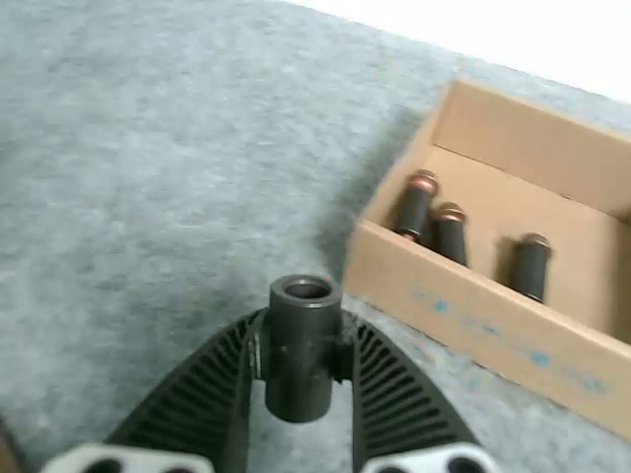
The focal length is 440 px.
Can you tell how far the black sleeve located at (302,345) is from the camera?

Somewhere near 4.5 in.

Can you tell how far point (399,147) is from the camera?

Somewhere near 12.0 in.

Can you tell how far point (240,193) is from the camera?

Somewhere near 10.1 in.

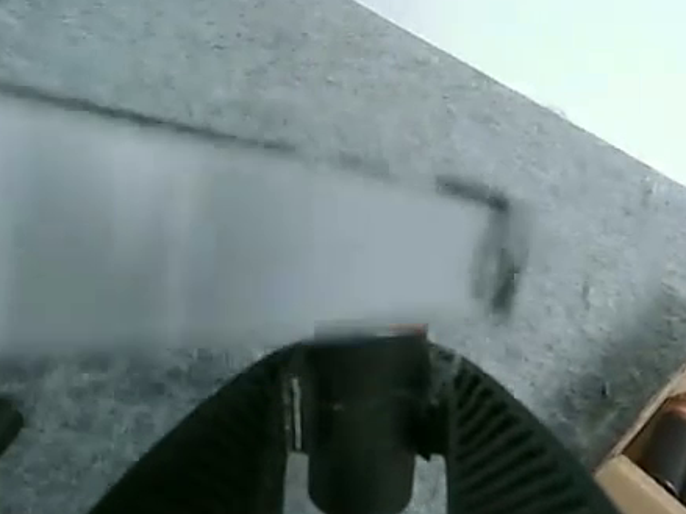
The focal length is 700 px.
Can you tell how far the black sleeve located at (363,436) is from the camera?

Somewhere near 4.6 in.

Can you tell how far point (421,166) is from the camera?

Somewhere near 14.9 in.

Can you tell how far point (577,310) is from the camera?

Somewhere near 12.5 in.

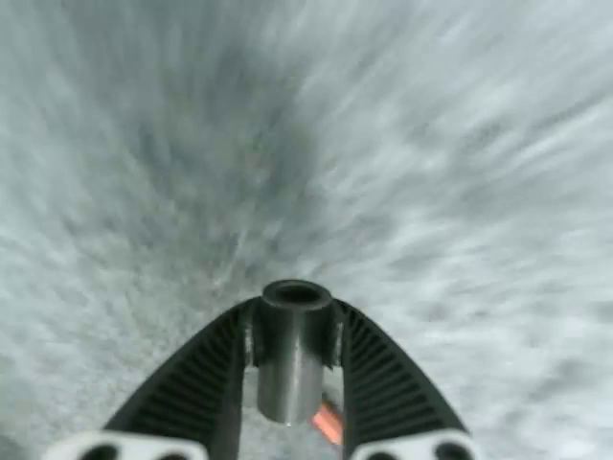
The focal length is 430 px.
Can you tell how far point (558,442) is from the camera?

Somewhere near 6.5 in.

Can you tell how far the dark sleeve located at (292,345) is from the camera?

Somewhere near 4.5 in.

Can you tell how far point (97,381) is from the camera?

Somewhere near 6.7 in.

